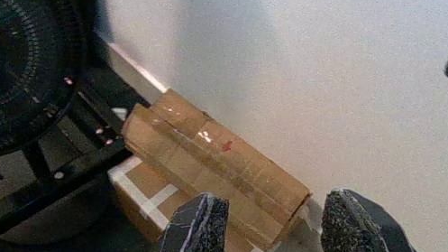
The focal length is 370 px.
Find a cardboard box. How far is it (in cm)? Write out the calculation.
Position in the image: (197, 153)
Edge pixels: (192, 195), (237, 136)
Size in the image = √((237 − 192)² + (195 − 136)²) = 74 px
True size ≈ 15.5 cm
Distance from the camera = focal length × true size / size in the image = 370 × 15.5 / 74 = 77.5 cm
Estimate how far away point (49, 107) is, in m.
0.621
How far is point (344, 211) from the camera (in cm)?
9.4
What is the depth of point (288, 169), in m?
0.771
